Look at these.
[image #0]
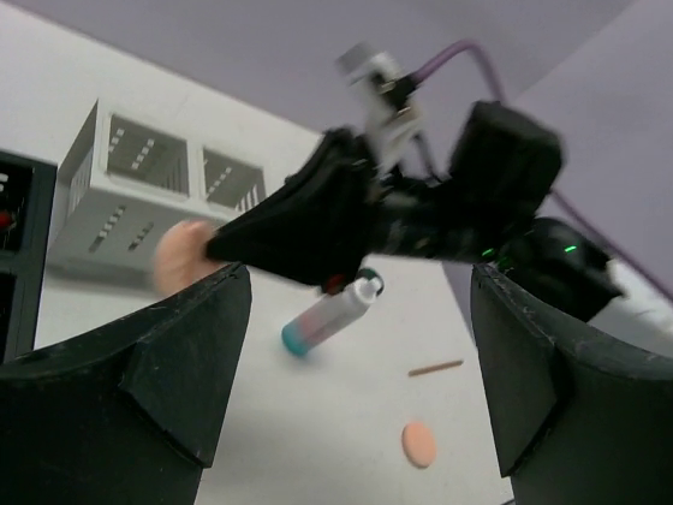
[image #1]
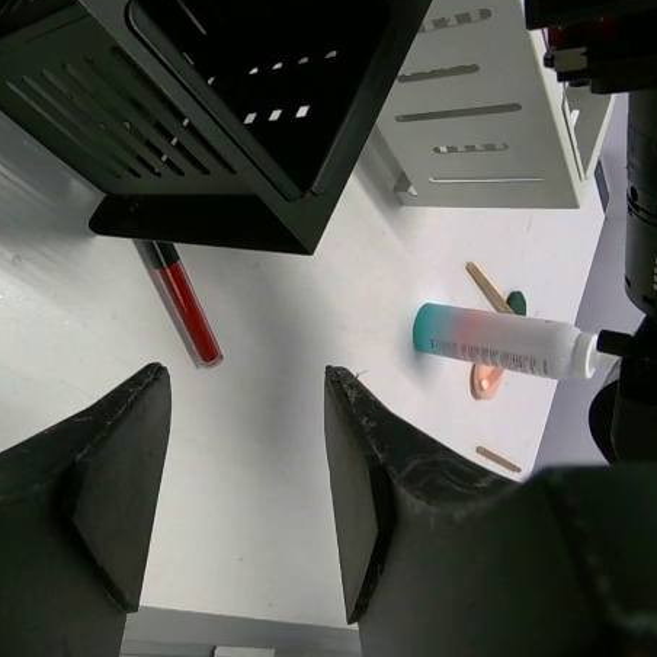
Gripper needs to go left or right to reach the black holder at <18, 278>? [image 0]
The black holder at <18, 278>? left.
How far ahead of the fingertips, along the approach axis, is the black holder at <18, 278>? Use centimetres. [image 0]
8.1 centimetres forward.
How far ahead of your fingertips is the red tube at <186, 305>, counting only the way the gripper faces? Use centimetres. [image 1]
Around 11.1 centimetres to go.
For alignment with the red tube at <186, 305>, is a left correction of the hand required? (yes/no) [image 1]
Yes.
